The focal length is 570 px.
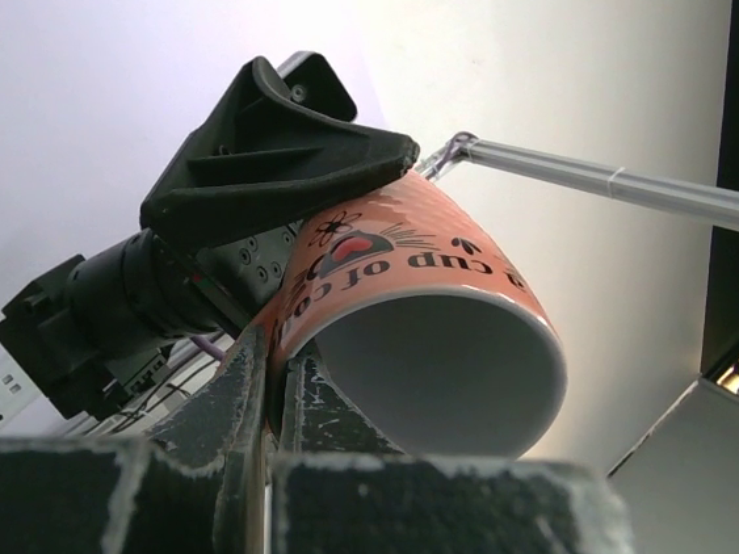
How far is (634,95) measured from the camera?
153.7cm

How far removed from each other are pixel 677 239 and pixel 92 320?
84.36 inches

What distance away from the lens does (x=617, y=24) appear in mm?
1389

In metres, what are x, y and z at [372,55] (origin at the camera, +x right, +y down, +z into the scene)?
(0.003, -0.390, 1.003)

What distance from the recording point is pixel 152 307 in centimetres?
25.1

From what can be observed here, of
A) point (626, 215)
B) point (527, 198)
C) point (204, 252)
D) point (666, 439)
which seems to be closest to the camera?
point (204, 252)

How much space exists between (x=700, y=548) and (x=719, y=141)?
155.2 cm

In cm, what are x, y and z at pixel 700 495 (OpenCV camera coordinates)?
(134.5, 89.6, 246.0)

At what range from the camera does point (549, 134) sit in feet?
4.587

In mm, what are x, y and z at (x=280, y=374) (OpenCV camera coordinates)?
(-18, 19, 111)

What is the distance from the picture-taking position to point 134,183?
0.778 m

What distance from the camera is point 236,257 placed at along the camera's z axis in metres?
0.204

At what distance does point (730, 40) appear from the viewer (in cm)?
172.0

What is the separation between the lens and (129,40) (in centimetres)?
70.7

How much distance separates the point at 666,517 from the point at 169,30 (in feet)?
8.554

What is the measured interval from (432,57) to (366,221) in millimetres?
1044

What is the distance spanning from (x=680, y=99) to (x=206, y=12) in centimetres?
143.1

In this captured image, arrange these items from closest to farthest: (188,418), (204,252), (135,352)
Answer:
1. (188,418)
2. (204,252)
3. (135,352)

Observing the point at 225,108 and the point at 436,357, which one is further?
the point at 225,108

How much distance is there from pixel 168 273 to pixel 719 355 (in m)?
3.009

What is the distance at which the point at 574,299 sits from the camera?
1.783 meters

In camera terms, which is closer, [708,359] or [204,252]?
[204,252]

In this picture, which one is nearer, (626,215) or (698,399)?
(626,215)
